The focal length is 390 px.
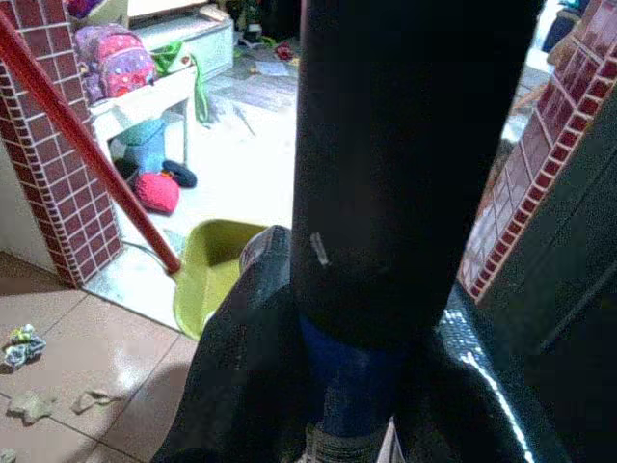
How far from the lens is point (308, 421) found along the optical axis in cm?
6.9

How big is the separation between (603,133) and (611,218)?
104 mm

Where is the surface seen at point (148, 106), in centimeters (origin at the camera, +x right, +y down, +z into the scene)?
(-42.5, -32.4, 104.6)

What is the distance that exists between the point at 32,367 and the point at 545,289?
959 millimetres

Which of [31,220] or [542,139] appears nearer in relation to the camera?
[542,139]

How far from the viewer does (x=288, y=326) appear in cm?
6.1

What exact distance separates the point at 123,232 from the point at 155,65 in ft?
1.562

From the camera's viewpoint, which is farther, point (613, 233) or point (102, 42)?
point (102, 42)

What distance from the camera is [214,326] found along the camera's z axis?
2.45 inches

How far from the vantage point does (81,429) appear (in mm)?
743

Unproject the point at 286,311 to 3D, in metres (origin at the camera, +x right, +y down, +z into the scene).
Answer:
(-0.003, 0.013, 0.063)

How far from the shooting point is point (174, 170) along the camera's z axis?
4.279ft

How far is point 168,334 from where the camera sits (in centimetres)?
90.4

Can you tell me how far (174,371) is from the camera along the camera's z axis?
0.845 metres

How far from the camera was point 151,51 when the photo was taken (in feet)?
3.813

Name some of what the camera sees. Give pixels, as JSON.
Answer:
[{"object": "dustpan", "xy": [214, 273]}]

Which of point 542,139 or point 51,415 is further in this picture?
point 51,415

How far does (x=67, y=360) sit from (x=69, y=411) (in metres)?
0.112
